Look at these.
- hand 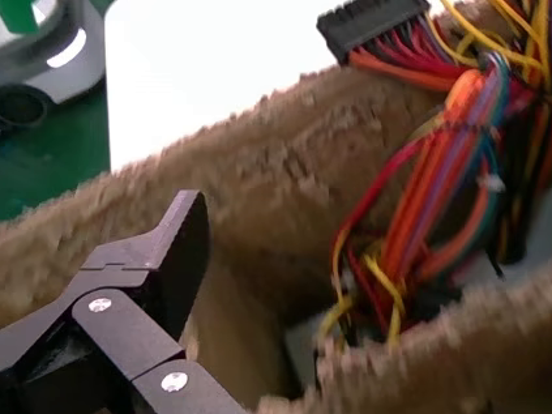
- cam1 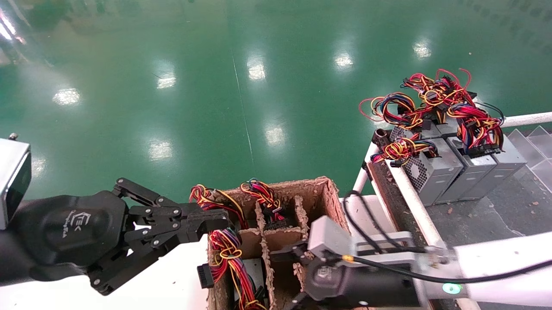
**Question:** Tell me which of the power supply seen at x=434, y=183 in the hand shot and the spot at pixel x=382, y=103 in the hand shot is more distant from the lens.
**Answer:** spot at pixel x=382, y=103 in the hand shot

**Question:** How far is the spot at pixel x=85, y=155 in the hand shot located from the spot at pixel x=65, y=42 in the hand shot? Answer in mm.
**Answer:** 354

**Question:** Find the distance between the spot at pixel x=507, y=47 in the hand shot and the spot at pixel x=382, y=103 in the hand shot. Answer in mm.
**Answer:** 54

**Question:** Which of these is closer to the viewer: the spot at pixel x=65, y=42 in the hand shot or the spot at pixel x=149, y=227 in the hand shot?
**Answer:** spot at pixel x=149, y=227 in the hand shot

